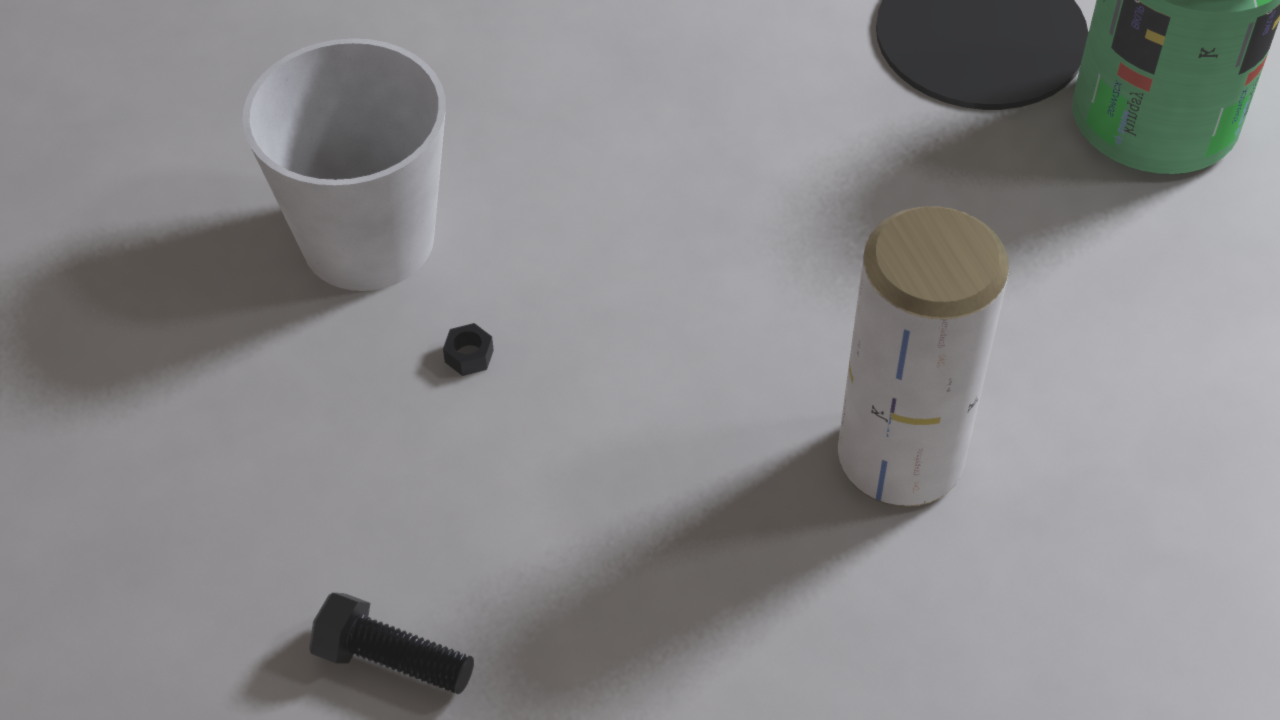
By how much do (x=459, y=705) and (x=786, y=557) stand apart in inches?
5.70

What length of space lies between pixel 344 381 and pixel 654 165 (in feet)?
0.606

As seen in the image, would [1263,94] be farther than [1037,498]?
Yes

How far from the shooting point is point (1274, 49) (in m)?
0.957

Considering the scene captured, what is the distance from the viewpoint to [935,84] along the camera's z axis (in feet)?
3.080

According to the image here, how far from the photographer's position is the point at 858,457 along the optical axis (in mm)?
783

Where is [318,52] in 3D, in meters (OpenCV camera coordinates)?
(-0.140, -0.134, 0.843)

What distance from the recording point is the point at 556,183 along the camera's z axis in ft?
2.977

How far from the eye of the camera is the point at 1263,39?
845 millimetres

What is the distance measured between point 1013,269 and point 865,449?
0.148 metres

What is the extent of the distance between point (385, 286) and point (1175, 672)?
37.7 centimetres

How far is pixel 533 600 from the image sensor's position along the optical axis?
0.773 m

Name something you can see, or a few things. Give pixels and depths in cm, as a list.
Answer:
- nut [467, 339]: 84.7 cm
- bolt [384, 644]: 74.2 cm

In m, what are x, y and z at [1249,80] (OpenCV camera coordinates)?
(0.273, -0.125, 0.865)

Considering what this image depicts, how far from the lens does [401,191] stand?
81.3 centimetres

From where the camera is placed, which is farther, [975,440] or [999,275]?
[975,440]

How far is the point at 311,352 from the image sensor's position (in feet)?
2.785

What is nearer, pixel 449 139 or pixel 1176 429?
pixel 1176 429
